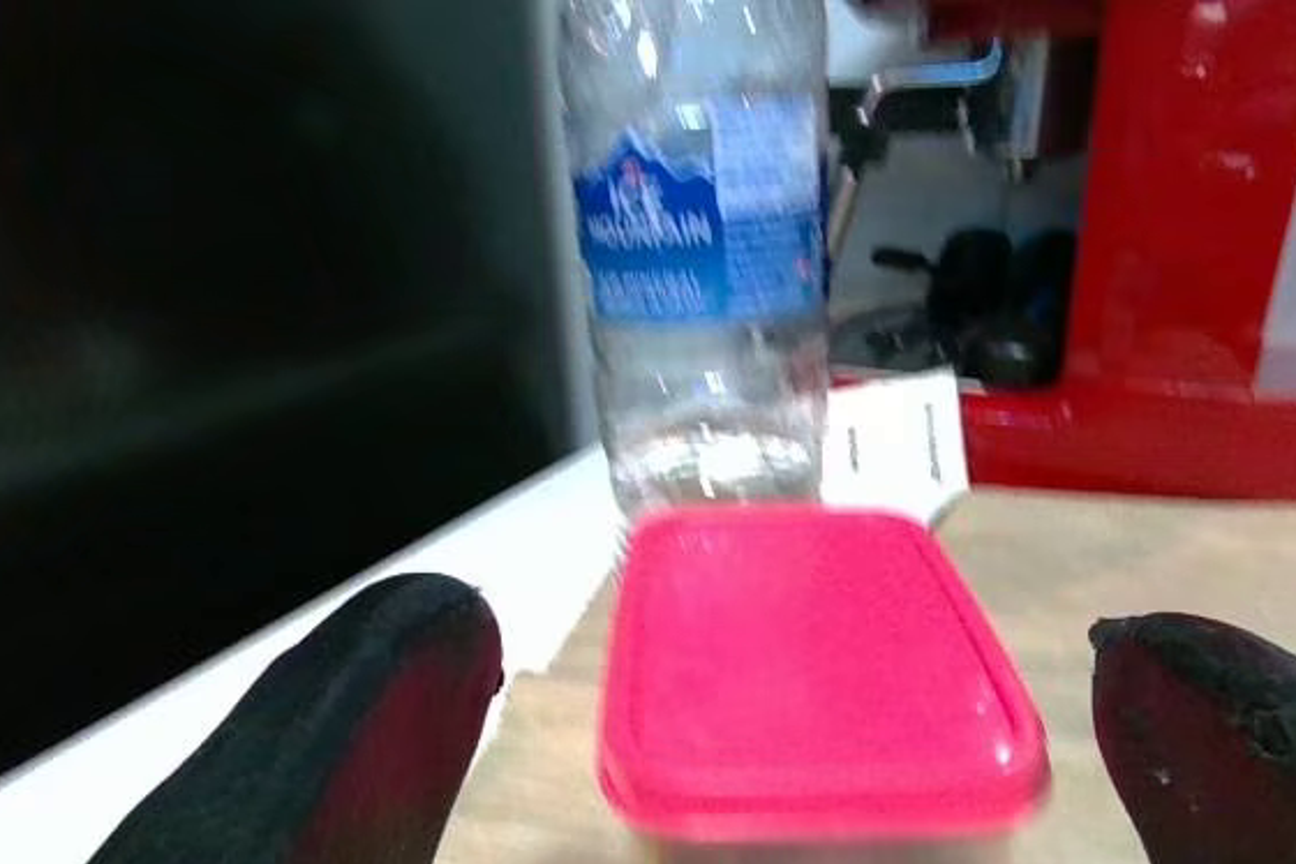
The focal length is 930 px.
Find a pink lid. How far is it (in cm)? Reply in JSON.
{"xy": [814, 682], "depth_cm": 13.3}
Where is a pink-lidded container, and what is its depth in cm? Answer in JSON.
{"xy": [823, 751], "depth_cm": 11.8}
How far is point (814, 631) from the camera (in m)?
0.146
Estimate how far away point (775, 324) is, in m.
0.213
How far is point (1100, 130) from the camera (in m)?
0.312
